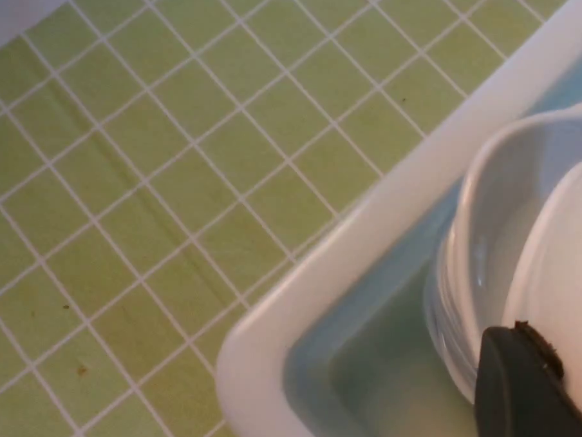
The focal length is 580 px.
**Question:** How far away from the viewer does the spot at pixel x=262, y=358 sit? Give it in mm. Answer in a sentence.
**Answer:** The spot at pixel x=262, y=358 sits 203 millimetres from the camera.

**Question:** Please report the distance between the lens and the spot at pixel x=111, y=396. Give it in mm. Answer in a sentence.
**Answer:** The picture puts the spot at pixel x=111, y=396 at a depth of 341 millimetres.

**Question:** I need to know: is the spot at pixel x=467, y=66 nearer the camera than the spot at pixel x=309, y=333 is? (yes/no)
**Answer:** No

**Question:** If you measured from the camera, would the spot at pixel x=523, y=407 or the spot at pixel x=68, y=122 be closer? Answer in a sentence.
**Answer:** Comparing how far the spot at pixel x=523, y=407 and the spot at pixel x=68, y=122 are from the camera, the nearer is the spot at pixel x=523, y=407.

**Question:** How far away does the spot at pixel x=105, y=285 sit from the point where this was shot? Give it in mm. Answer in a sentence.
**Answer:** The picture puts the spot at pixel x=105, y=285 at a depth of 360 millimetres.

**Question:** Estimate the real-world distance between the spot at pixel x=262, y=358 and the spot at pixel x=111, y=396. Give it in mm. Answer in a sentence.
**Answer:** The distance from the spot at pixel x=262, y=358 to the spot at pixel x=111, y=396 is 174 millimetres.

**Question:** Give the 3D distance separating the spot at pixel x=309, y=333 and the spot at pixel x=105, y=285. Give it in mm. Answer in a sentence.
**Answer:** The distance from the spot at pixel x=309, y=333 to the spot at pixel x=105, y=285 is 192 millimetres.

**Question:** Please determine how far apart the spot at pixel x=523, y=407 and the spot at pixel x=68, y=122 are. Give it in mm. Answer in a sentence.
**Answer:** The actual distance between the spot at pixel x=523, y=407 and the spot at pixel x=68, y=122 is close to 366 millimetres.

